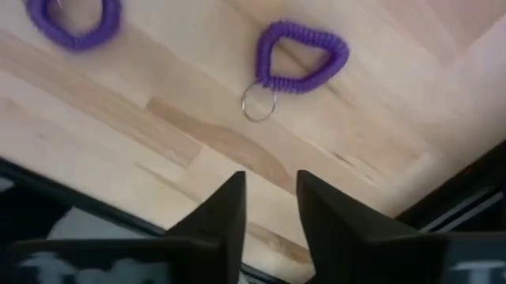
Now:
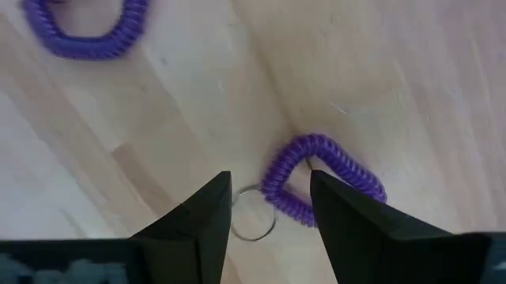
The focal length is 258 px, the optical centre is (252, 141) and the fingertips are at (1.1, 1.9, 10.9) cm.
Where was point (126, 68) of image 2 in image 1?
[124, 40]
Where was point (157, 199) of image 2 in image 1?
[191, 125]
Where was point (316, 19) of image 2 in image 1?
out of view
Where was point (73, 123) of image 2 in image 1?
[110, 97]
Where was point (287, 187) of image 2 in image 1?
[274, 73]
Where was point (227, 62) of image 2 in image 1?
out of view
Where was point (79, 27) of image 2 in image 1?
[78, 22]
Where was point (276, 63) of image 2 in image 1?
out of view
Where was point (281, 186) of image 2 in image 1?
[269, 73]
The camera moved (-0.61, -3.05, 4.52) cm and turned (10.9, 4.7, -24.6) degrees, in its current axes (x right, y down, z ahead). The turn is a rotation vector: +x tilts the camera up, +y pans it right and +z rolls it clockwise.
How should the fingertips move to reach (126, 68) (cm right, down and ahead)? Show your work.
Match in image 1: (124, 40)
Lens distortion: small
Without the rotation = (124, 40) rotated by (-10.9, -4.7, 24.6) degrees = (150, 44)
Shift in x = 150 - 126 = 24 px
Pixels from centre = 150 - 252 = -102 px
Depth = (focal length · move right - pixels from centre · move ahead) / shift = (258 · (-0.61) - (-102) · 4.52) / 24 = (-157.38 - (-461.04)) / 24 = 303.66 / 24 = 12.7 cm
Right of the camera = (x - centre x) · depth / focal length = (126 - 252) · 12.7 / 258 = -6.2 cm
Down from the camera = (y - centre y) · depth / focal length = (68 - 141) · 12.7 / 258 = -3.6 cm
Offset = (right, down, depth) - fingertips = (-6.2, -3.6, 12.7) - (1.1, 1.9, 10.9) = (-7.3, -5.5, 1.8) cm
Is that point where the fingertips would close? no
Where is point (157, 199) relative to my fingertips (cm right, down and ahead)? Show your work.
Match in image 1: (191, 125)
Lens distortion: small
Without the rotation = (191, 125) rotated by (-10.9, -4.7, 24.6) degrees = (171, 144)
Shift in y = 144 - 199 = -55 px
Pixels from centre = 144 - 141 = 3 px
Depth = (focal length · move down - pixels from centre · move ahead) / shift = (258 · (-3.05) - 3 · 4.52) / (-55) = (-786.9 - 13.56) / (-55) = -800.46 / (-55) = 14.6 cm
Right of the camera = (x - centre x) · depth / focal length = (157 - 252) · 14.6 / 258 = -5.4 cm
Down from the camera = (y - centre y) · depth / focal length = (199 - 141) · 14.6 / 258 = 3.3 cm
Offset = (right, down, depth) - fingertips = (-5.4, 3.3, 14.6) - (1.1, 1.9, 10.9) = (-6.5, 1.4, 3.7) cm
Is that point where the fingertips would close? no
